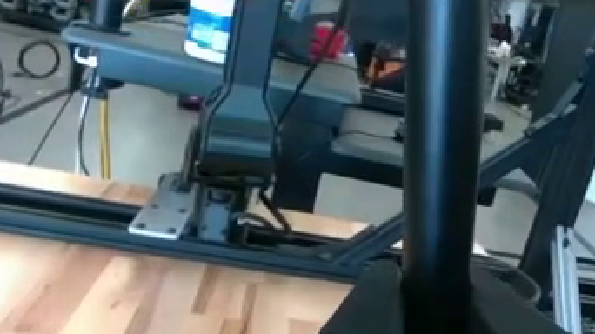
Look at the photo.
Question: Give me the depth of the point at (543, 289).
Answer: 23.2 in

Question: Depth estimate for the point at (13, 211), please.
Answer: 23.3 in

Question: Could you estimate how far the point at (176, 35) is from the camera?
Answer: 39.6 in

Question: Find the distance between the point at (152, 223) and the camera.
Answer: 23.7 in

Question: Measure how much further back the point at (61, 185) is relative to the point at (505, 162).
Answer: 5.1 in

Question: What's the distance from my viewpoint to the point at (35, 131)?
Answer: 128.2 in

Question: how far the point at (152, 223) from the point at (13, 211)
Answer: 5.1 in

